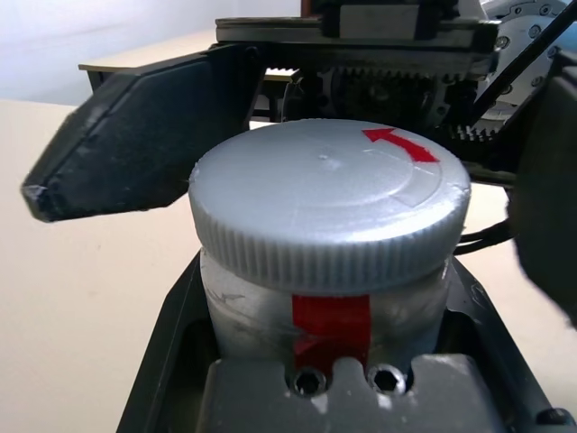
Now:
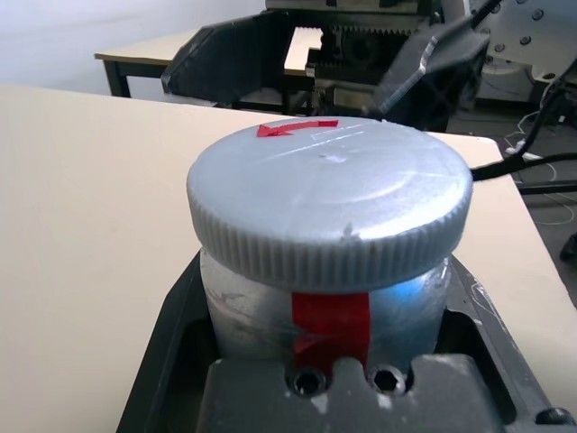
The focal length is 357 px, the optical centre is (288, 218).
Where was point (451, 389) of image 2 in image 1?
on the gripper
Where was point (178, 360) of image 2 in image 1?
on the gripper
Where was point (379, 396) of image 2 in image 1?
on the gripper
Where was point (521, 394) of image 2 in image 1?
on the gripper
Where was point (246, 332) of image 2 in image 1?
on the gripper
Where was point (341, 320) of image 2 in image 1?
on the gripper
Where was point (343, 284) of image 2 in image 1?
on the gripper
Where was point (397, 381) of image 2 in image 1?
on the gripper
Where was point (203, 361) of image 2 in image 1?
on the gripper
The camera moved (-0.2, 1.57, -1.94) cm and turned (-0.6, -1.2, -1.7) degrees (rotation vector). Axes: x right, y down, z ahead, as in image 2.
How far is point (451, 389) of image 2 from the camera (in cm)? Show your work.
Same point in image 1: it moves with the camera, so can't triangulate
Depth by eye ≈ 5.7 cm
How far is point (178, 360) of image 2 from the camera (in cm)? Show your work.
Same point in image 1: it moves with the camera, so can't triangulate
Depth by eye ≈ 7.1 cm
